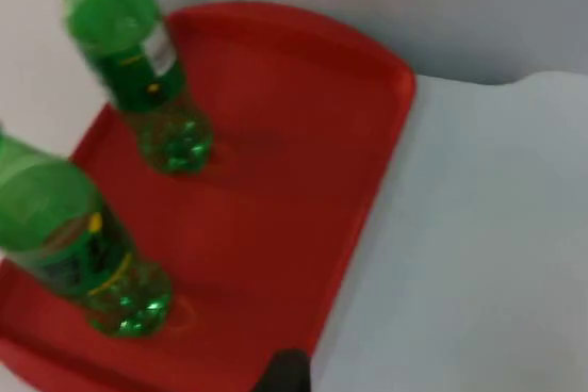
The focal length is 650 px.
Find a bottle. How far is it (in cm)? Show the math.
Location: (112, 13)
Edge pixels: (91, 67), (167, 36)
Size in the image = √((167 - 91)² + (67 - 36)²) = 82 px
Actual size ≈ 5.4 cm
Depth = focal length · actual size / size in the image = 650 · 5.4 / 82 = 42.8 cm
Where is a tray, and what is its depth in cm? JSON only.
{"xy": [306, 101], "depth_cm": 58.4}
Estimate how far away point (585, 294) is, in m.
0.483
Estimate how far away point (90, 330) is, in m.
0.491
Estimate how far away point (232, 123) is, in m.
0.578
